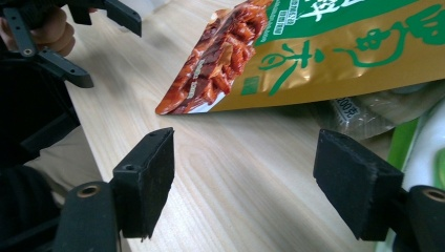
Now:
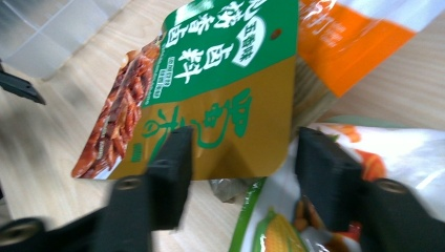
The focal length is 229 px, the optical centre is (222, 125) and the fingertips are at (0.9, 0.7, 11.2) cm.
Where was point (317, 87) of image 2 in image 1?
out of view
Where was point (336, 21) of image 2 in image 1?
out of view
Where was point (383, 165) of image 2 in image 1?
out of view
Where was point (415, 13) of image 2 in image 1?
out of view
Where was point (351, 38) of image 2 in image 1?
out of view
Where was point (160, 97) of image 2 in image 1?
[282, 33]
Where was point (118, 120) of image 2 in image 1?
[219, 60]
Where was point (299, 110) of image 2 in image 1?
out of view
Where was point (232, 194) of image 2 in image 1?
[371, 134]
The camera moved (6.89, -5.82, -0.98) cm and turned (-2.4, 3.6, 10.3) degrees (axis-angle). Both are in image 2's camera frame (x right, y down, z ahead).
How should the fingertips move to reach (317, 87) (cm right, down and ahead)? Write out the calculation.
In image 1: out of view, so can't triangulate
Depth: about 11.9 cm
Right of the camera = (x - centre x) * depth / focal length = (317 - 222) * 11.9 / 229 = 4.9 cm
Down from the camera = (y - centre y) * depth / focal length = (87 - 125) * 11.9 / 229 = -2.0 cm
Offset = (right, down, depth) - fingertips = (4.9, -2.0, 11.9) - (0.9, 0.7, 11.2) = (4.0, -2.7, 0.7) cm
Between the fingers? no
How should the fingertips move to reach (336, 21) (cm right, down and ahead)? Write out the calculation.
In image 1: out of view, so can't triangulate
Depth: about 13.4 cm
Right of the camera = (x - centre x) * depth / focal length = (336 - 222) * 13.4 / 229 = 6.7 cm
Down from the camera = (y - centre y) * depth / focal length = (21 - 125) * 13.4 / 229 = -6.1 cm
Offset = (right, down, depth) - fingertips = (6.7, -6.1, 13.4) - (0.9, 0.7, 11.2) = (5.8, -6.8, 2.2) cm
Between the fingers? no
